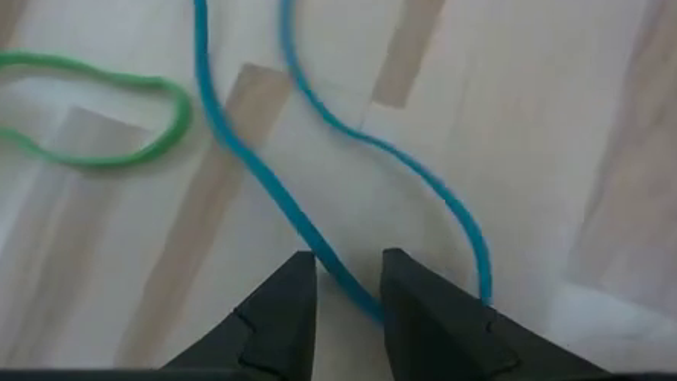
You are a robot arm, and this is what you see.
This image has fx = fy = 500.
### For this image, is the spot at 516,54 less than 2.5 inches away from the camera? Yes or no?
No.

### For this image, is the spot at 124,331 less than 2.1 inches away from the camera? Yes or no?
No.

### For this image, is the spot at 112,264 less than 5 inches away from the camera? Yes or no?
Yes.

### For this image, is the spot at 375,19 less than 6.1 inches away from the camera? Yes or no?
Yes.

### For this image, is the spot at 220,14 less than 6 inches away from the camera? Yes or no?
Yes.

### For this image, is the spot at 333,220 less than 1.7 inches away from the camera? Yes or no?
No.

